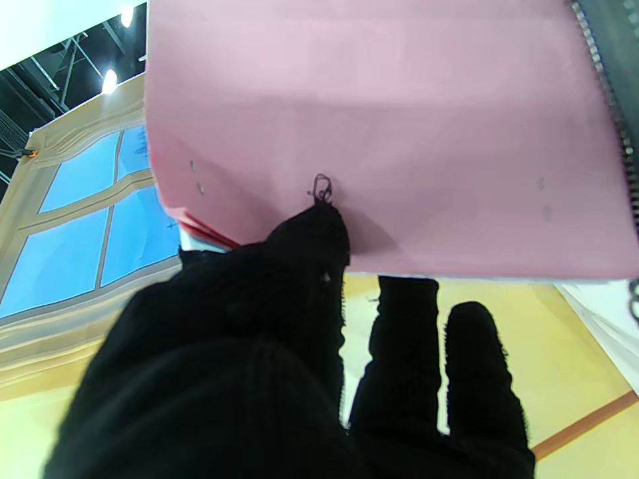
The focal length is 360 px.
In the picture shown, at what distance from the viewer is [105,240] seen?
26.12 inches

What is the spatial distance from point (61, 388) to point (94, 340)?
0.252ft

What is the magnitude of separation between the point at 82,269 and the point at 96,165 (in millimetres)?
323

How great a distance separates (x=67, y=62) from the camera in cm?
337.6

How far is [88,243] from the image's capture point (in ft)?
2.193

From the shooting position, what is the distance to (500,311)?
0.487 metres

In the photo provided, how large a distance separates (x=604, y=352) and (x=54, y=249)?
0.899 metres

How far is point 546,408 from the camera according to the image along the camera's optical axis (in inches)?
16.40

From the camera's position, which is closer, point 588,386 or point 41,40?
point 588,386

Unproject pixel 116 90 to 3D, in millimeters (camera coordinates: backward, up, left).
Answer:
(-1043, 453, 615)

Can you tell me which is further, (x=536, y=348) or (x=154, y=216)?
(x=154, y=216)

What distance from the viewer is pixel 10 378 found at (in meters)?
0.507

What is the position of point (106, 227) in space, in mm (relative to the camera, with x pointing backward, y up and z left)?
(-684, 24, 425)

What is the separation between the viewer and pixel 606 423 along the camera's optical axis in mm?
408

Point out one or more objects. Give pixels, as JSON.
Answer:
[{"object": "zipper", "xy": [618, 132]}]

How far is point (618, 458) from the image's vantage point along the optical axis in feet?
1.273

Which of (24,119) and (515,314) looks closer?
(515,314)

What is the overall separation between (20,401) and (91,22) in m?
1.000
